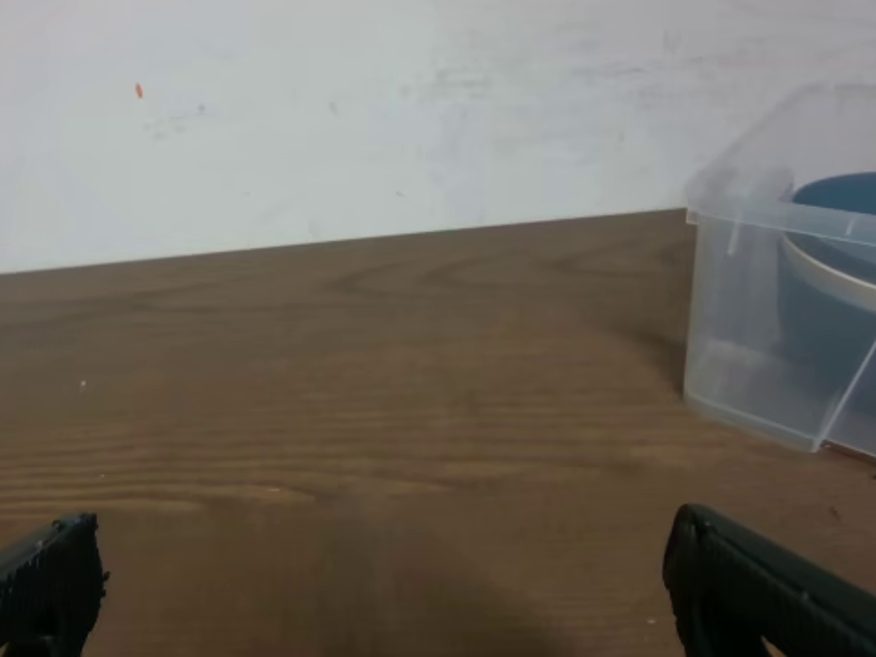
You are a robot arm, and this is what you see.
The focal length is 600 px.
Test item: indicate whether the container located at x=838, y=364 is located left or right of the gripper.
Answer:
right
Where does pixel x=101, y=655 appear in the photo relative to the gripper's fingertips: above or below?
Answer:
below
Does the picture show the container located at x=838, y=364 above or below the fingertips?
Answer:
above
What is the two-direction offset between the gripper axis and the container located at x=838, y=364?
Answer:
right 22.9 cm, down 6.9 cm
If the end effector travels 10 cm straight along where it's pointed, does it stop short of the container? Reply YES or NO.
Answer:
YES
